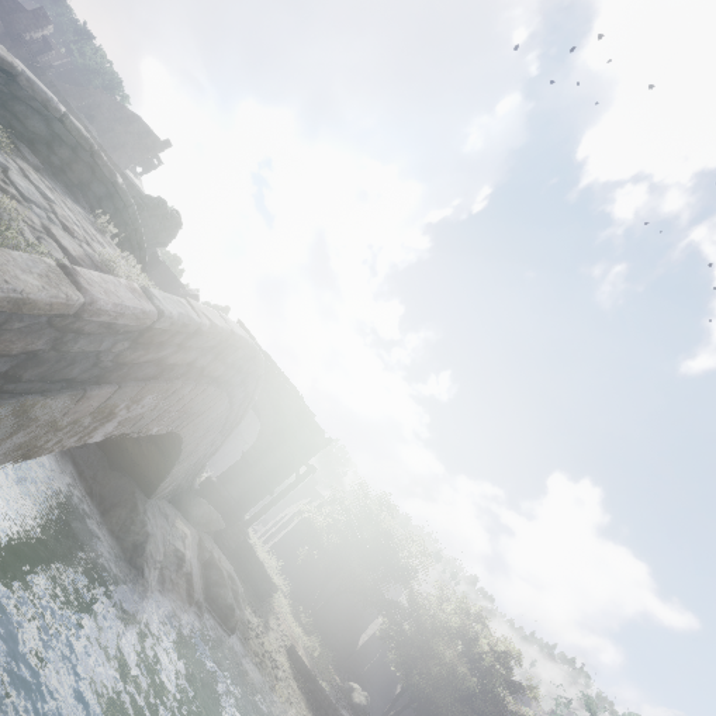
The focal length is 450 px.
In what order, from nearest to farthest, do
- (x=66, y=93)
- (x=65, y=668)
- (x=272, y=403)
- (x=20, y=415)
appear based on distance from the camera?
(x=20, y=415), (x=65, y=668), (x=272, y=403), (x=66, y=93)

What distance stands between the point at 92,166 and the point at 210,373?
12.5 feet

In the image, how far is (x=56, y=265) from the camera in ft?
8.48

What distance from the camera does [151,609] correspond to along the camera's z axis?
32.2 feet

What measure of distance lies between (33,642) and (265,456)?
13291mm

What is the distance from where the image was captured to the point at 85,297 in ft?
8.43

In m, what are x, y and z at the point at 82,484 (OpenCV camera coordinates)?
(-5.87, 2.68, 9.40)

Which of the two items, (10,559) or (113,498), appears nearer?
(10,559)

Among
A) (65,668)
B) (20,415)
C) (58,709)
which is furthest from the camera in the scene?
(65,668)

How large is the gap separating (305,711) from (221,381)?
1608cm

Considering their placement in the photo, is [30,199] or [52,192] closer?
[30,199]

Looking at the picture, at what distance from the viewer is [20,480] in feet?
27.9

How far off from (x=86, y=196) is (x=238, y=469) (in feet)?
49.8

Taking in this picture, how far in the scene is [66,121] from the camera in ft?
18.5

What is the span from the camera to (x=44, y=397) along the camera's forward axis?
120 inches

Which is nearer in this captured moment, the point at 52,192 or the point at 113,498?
the point at 52,192

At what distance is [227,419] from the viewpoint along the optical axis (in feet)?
29.0

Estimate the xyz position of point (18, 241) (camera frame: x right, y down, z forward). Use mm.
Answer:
(-2726, -934, 3512)

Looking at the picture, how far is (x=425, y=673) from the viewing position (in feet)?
73.2

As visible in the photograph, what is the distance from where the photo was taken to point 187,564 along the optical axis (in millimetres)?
11389

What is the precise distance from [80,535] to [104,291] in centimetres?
810

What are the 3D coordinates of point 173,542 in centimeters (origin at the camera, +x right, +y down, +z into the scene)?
(-459, 454, 1104)

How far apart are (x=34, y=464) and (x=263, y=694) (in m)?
10.8
